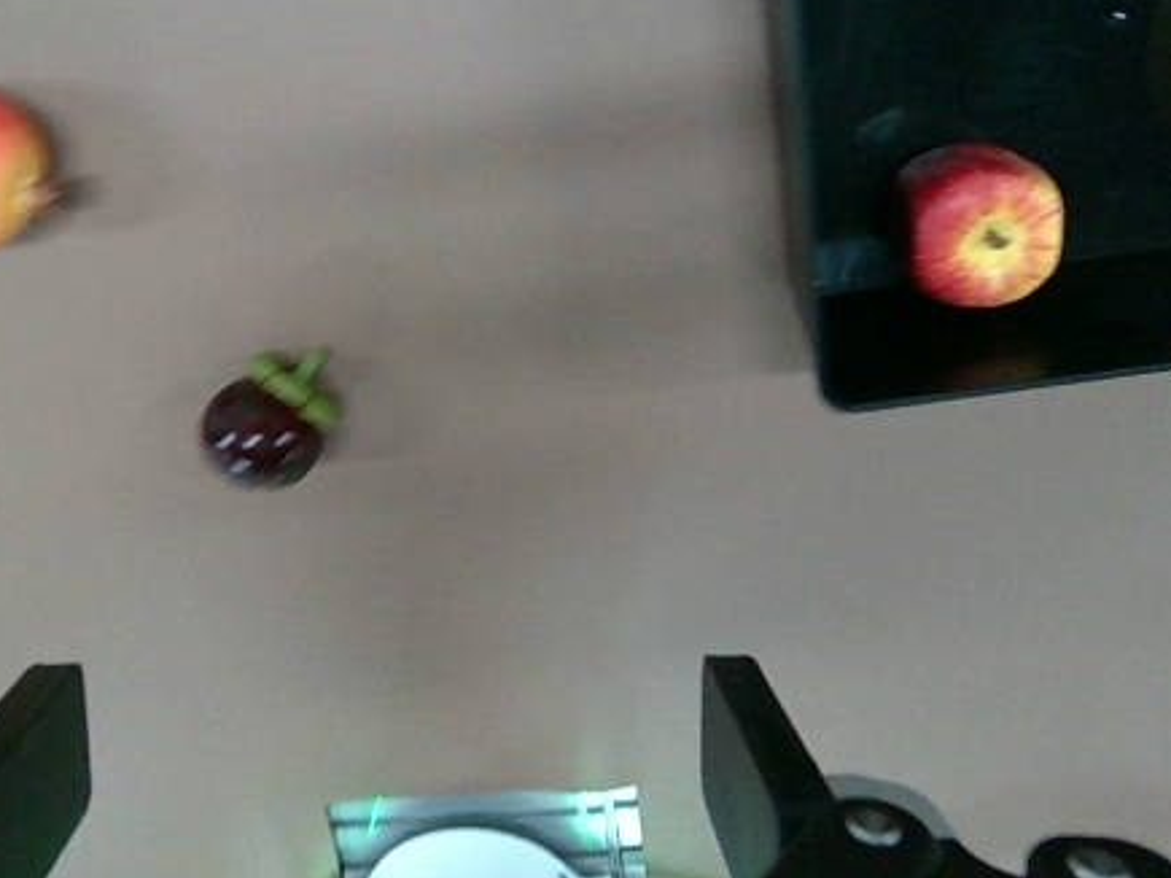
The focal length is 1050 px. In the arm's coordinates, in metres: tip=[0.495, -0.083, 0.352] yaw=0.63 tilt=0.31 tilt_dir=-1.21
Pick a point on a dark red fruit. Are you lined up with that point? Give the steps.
Dark red fruit: at (270, 418)
Spot straight below the gripper: (504, 138)
Error right in the picture ≈ -0.111 m
Error up in the picture ≈ -0.126 m
Picture right, in the arm's axes = (cos(yaw), sin(yaw)) = (cos(0.63), sin(0.63)) = (0.808, 0.589)
Picture up, in the arm's axes = (-sin(yaw), cos(yaw)) = (-0.589, 0.808)
Move = error right * picture right + error up * picture up = -0.111 * (0.808, 0.589) + (-0.126) * (-0.589, 0.808) = (-0.015, -0.167) m
Target = tip + move = (0.495, -0.083) + (-0.015, -0.167) = (0.480, -0.250) m
Distance to move = sqrt((-0.015)^2 + (-0.167)^2) = 0.168 m
Lined up (within 0.02 m)? 0.168 >= 0.02, so no
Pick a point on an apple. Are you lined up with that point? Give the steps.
Apple: at (986, 216)
Spot straight below the gripper: (504, 138)
Error right in the picture ≈ 0.202 m
Error up in the picture ≈ -0.018 m
Picture right, in the arm's axes = (cos(yaw), sin(yaw)) = (cos(0.63), sin(0.63)) = (0.808, 0.589)
Picture up, in the arm's axes = (-sin(yaw), cos(yaw)) = (-0.589, 0.808)
Move = error right * picture right + error up * picture up = 0.202 * (0.808, 0.589) + (-0.018) * (-0.589, 0.808) = (0.174, 0.104) m
Target = tip + move = (0.495, -0.083) + (0.174, 0.104) = (0.669, 0.021) m
Distance to move = sqrt(0.174^2 + 0.104^2) = 0.203 m
Lined up (within 0.02 m)? 0.203 >= 0.02, so no
